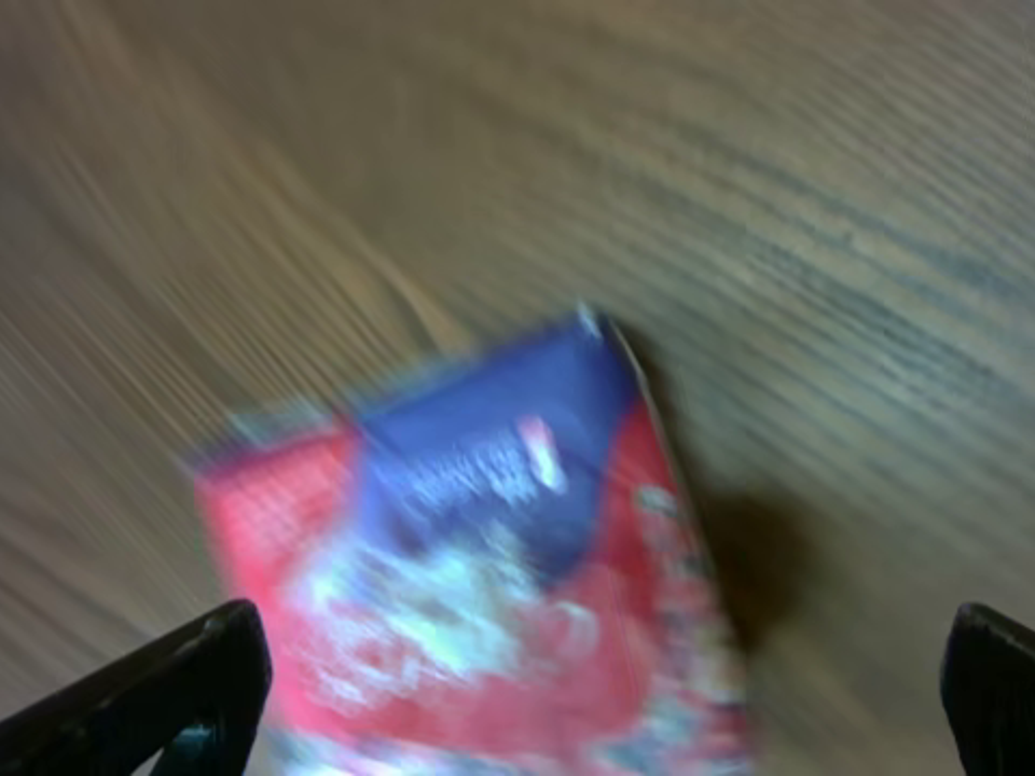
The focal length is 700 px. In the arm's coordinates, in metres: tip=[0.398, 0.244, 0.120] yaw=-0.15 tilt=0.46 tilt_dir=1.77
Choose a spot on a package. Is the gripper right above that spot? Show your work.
Package: at (458, 542)
Going straight down, the gripper lands at: (656, 528)
Gap right in the picture ≈ -0.050 m
Gap up in the picture ≈ -0.005 m
Picture right, in the arm's axes = (cos(yaw), sin(yaw)) = (cos(-0.15), sin(-0.15)) = (0.989, -0.149)
Picture up, in the arm's axes = (-sin(yaw), cos(yaw)) = (0.149, 0.989)
Move = gap right × picture right + gap up × picture up = -0.050 × (0.989, -0.149) + (-0.005) × (0.149, 0.989) = (-0.050, 0.003) m
New position = tip + move = (0.398, 0.244) + (-0.050, 0.003) = (0.348, 0.247) m
Length of the move = √((-0.050)² + 0.003²) = 0.050 m
Lined up (within 0.02 m)? 0.050 ≥ 0.02, so no
